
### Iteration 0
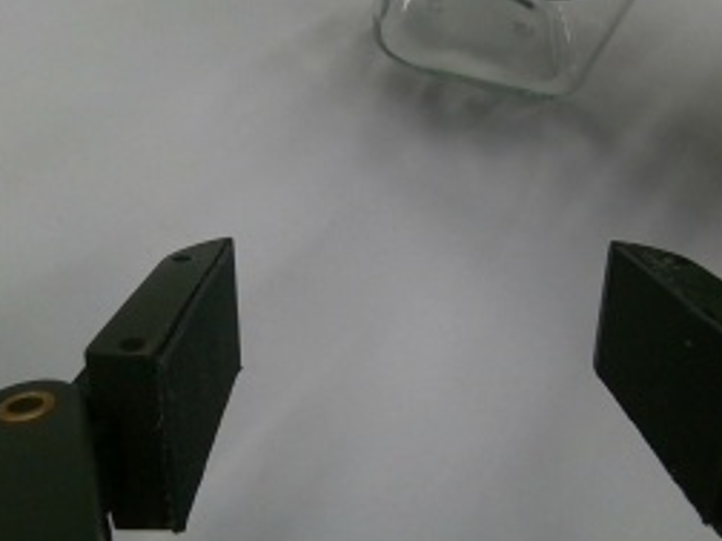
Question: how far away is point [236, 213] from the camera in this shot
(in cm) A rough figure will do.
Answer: 19 cm

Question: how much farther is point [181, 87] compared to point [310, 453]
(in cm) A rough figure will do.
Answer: 5 cm

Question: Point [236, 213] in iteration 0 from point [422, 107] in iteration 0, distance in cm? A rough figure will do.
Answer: 8 cm


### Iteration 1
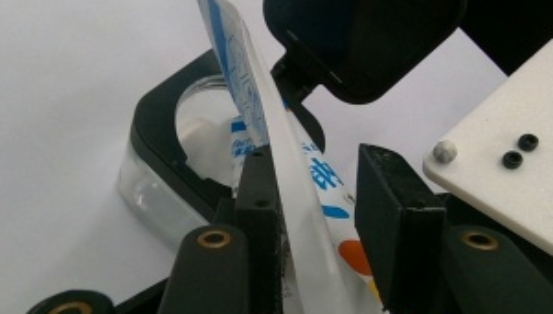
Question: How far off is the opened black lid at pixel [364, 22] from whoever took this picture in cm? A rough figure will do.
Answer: 18 cm

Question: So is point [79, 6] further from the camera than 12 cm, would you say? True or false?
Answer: true

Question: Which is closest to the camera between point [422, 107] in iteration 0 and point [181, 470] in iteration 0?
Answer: point [181, 470] in iteration 0

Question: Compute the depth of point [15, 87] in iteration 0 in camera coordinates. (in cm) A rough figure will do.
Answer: 19 cm


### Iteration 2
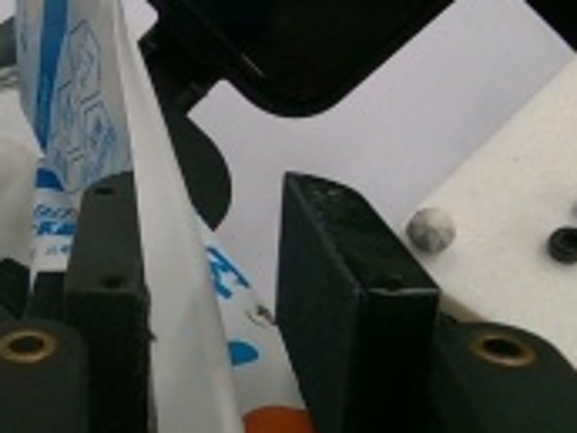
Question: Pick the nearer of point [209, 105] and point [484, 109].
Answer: point [209, 105]

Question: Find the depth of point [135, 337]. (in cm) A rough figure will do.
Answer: 7 cm

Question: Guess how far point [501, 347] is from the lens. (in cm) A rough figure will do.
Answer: 8 cm


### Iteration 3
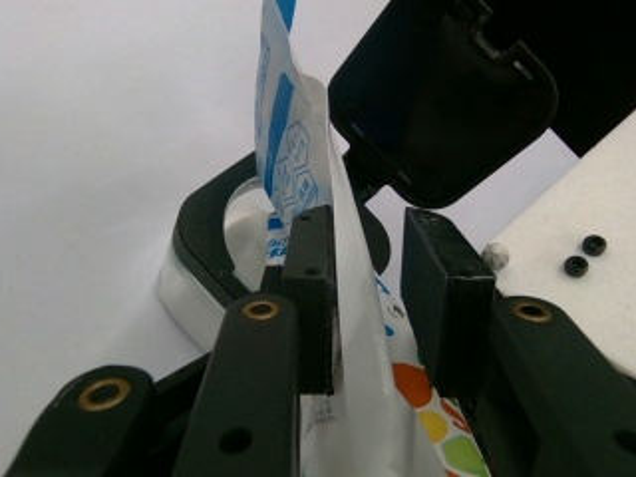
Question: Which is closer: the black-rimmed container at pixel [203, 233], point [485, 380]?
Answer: point [485, 380]

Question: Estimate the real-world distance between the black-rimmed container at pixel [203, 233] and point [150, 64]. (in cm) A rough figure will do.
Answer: 17 cm

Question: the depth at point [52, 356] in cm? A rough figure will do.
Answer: 19 cm

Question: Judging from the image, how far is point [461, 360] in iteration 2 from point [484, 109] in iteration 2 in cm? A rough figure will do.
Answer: 36 cm

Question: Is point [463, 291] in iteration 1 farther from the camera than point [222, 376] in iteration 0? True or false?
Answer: false

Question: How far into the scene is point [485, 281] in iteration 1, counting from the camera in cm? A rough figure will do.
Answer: 6 cm

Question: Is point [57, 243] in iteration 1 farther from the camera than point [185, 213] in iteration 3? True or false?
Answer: true

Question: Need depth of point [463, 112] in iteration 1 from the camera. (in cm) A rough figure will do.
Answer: 40 cm

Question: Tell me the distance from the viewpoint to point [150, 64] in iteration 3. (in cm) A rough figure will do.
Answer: 27 cm

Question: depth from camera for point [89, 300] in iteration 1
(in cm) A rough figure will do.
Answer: 6 cm

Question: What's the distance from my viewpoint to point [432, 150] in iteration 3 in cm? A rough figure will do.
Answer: 17 cm

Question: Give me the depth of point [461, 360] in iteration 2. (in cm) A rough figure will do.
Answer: 8 cm

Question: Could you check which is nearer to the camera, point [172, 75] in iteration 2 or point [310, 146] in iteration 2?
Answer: point [172, 75] in iteration 2

